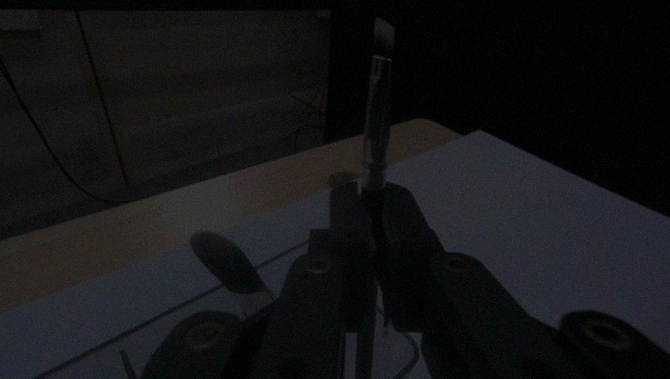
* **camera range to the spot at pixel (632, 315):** 263 millimetres
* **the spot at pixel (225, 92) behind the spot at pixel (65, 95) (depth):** 366 millimetres
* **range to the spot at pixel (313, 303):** 60 millimetres
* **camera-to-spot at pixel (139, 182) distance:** 1401 millimetres
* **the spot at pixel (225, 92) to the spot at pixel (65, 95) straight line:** 537 millimetres
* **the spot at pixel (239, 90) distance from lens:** 1456 millimetres
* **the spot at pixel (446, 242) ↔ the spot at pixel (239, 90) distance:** 1342 millimetres
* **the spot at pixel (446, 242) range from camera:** 305 millimetres
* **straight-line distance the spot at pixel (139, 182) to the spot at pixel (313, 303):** 1562 millimetres
